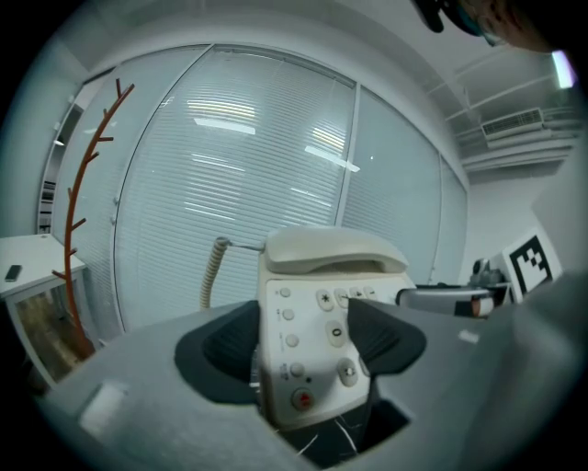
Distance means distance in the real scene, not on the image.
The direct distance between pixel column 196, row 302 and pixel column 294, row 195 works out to 0.624 m.
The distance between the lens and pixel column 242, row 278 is 0.525 m.
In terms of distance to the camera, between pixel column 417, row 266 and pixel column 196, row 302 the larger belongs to pixel column 417, row 266.
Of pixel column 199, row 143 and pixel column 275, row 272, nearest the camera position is pixel column 275, row 272.
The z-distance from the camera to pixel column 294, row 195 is 0.553 m.
